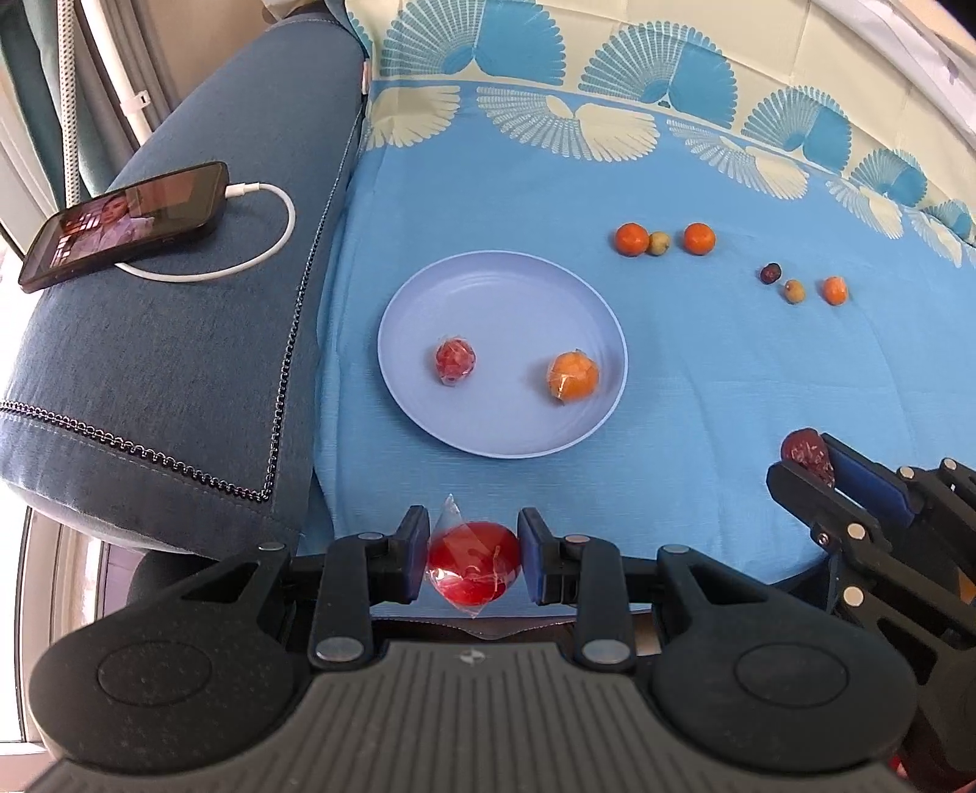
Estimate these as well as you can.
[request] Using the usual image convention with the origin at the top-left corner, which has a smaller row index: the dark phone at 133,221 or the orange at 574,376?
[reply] The dark phone
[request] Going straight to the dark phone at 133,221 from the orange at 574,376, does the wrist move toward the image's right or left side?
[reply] Left
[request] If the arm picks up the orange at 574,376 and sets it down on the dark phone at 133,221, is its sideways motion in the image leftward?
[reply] Yes
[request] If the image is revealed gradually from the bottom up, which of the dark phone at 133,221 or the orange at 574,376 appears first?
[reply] The orange
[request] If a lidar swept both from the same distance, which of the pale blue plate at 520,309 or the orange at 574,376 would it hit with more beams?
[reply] The pale blue plate
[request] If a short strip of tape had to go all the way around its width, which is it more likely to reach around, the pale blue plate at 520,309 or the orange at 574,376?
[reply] The orange
